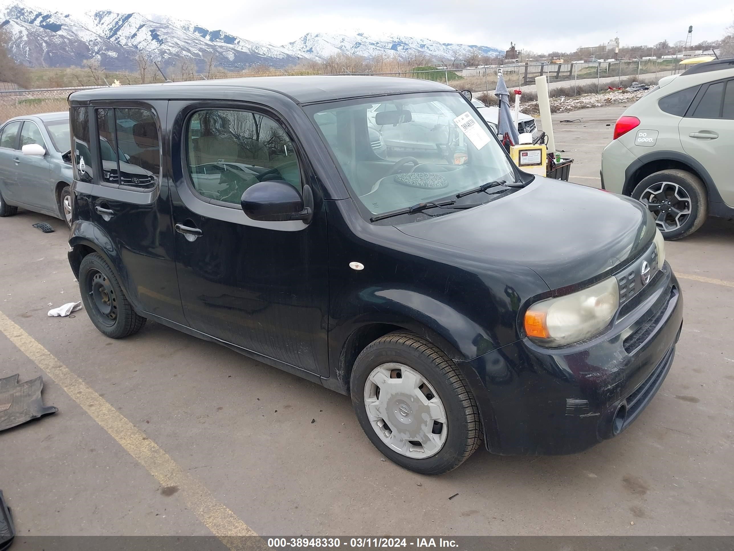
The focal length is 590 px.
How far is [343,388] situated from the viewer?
3234mm

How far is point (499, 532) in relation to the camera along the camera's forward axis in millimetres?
2621

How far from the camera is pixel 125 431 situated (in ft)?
11.8

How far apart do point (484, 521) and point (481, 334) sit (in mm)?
874

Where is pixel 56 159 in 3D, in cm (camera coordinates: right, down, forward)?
(-421, -157, 806)

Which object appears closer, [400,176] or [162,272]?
[400,176]

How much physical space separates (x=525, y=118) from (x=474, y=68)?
2028 centimetres

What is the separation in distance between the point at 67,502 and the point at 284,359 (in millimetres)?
1310

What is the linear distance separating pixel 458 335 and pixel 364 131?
133 cm

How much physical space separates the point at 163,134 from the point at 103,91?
3.09 feet

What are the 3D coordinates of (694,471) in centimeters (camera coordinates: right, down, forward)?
(161, 96, 291)

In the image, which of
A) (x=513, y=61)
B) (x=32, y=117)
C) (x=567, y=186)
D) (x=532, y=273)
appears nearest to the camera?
(x=532, y=273)

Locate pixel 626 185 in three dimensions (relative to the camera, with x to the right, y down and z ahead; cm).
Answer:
(285, -99, 654)

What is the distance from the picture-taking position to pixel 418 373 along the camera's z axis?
2805mm

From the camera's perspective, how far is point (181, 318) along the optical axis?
4.04 m

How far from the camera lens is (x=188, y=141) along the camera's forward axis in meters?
3.61

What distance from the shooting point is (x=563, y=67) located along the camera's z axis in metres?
53.2

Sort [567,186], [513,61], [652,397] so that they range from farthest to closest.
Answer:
[513,61], [567,186], [652,397]

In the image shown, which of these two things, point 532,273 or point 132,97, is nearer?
point 532,273

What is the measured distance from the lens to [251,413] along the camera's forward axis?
12.1 ft

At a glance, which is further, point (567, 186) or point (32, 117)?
point (32, 117)

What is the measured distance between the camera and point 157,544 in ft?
8.86

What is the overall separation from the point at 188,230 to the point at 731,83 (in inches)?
214
